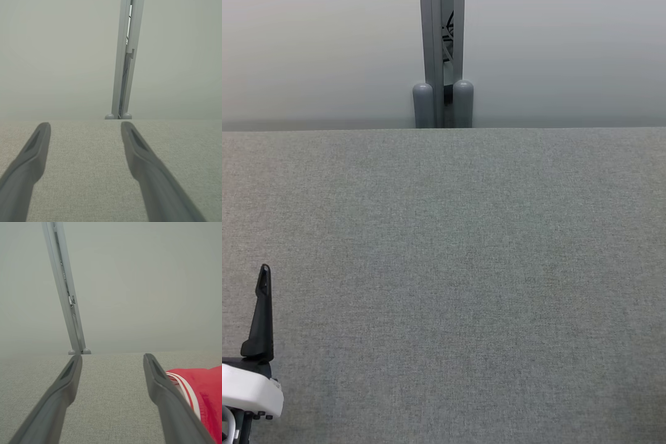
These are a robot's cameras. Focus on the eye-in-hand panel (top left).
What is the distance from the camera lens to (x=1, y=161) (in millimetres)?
282

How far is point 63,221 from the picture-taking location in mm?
203

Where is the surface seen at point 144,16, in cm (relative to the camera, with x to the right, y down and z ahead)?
(11.4, -32.7, 62.7)

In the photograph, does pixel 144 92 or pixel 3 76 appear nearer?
pixel 3 76

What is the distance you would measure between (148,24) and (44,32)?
366 mm

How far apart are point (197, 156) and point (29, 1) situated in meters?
0.644

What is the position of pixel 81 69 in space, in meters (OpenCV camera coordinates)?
(-0.112, -0.158, 0.662)

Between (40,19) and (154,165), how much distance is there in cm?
64.7

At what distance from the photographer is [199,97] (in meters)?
0.790

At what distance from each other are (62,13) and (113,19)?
173 millimetres

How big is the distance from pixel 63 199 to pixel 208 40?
0.730m

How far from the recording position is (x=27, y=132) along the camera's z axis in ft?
1.221

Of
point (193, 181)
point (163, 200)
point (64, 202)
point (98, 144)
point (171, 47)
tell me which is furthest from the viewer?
point (171, 47)

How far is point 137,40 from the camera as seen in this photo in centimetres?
65.8

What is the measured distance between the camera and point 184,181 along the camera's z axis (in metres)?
0.276

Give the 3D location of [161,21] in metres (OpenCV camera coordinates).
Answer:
(0.173, -0.314, 0.641)

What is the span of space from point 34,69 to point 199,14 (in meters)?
0.621

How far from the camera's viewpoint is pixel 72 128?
401mm

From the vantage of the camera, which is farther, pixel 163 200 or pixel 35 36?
pixel 35 36

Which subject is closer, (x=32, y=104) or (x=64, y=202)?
(x=64, y=202)

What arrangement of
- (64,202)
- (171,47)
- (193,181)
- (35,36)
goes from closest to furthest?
(64,202) → (193,181) → (35,36) → (171,47)

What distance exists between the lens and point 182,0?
2.038ft

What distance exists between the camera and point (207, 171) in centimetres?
30.3
